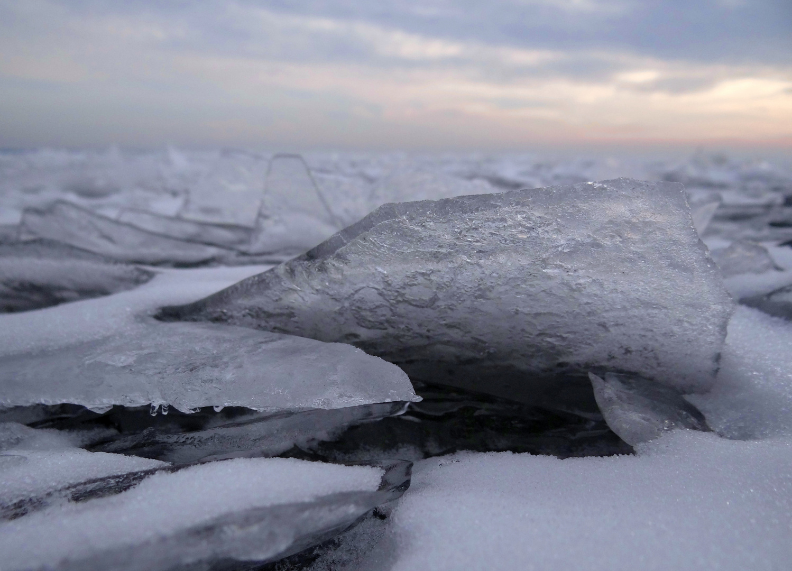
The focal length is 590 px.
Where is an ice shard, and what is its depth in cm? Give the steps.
Position in the image: (507, 289)
Opposite edges: (159, 313), (721, 286)
Size in pixels = sqrt((721 - 159)^2 + (313 - 286)^2) = 563 px
True size: about 45.0 cm
Depth = focal length * true size / size in pixels = 590 * 45.0 / 563 = 47.2 cm
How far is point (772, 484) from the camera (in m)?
0.37
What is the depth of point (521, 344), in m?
0.49
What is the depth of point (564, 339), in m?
0.48
